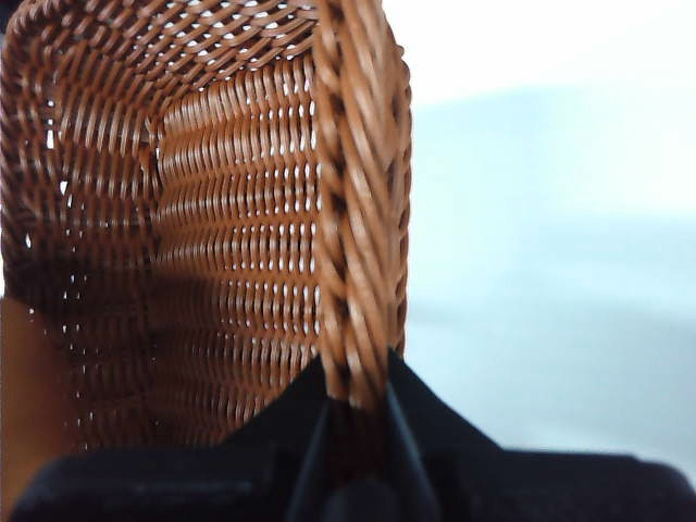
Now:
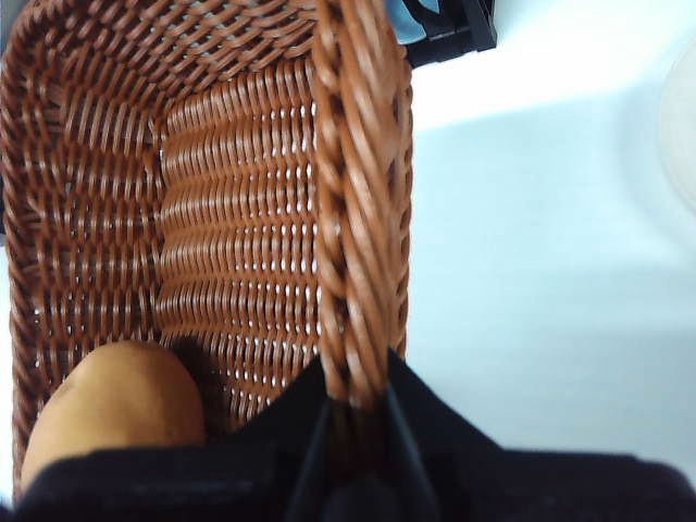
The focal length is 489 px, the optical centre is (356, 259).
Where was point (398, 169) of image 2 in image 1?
moved
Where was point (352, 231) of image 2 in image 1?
moved
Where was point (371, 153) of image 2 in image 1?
moved
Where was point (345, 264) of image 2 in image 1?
moved
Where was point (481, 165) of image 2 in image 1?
[628, 35]
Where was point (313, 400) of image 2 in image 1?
on the gripper
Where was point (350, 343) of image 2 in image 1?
moved
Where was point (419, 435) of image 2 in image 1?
on the gripper
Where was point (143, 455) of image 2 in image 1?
on the gripper
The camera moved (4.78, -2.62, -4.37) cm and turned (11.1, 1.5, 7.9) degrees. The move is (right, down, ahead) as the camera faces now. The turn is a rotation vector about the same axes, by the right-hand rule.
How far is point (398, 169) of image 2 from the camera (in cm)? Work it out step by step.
Match in image 1: it moved, so can't triangulate
Depth by eye ≈ 12.0 cm
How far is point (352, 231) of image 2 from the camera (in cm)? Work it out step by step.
Match in image 1: it moved, so can't triangulate
Depth by eye ≈ 10.3 cm
